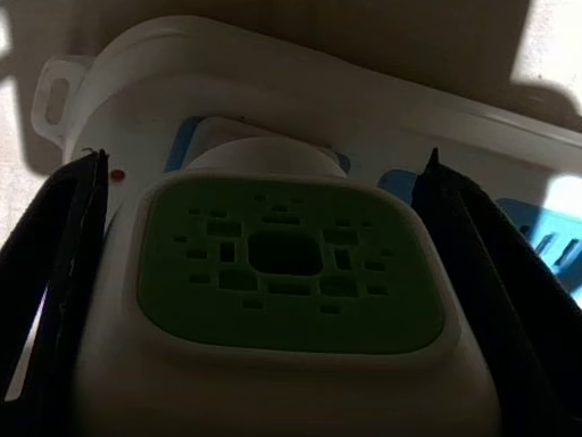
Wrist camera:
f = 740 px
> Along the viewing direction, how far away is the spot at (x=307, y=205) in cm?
10.2 cm
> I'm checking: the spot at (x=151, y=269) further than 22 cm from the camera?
no
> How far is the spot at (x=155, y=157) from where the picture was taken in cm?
16.0 cm
